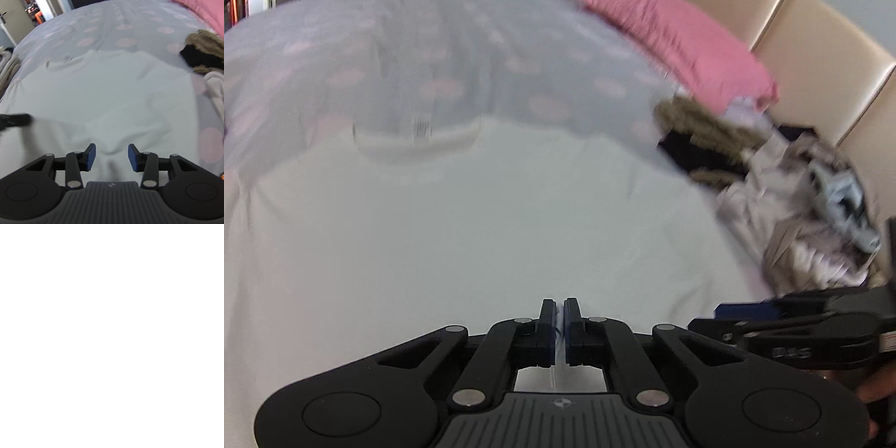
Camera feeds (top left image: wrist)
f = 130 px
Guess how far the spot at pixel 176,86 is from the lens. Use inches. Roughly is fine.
About 10 inches.
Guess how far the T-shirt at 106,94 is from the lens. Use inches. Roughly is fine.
About 11 inches.
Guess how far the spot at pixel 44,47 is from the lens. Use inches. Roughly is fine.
About 22 inches.
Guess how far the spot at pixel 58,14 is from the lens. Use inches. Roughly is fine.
About 102 inches.
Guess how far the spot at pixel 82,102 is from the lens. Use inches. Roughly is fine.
About 11 inches.
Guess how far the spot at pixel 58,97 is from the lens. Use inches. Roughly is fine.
About 12 inches.
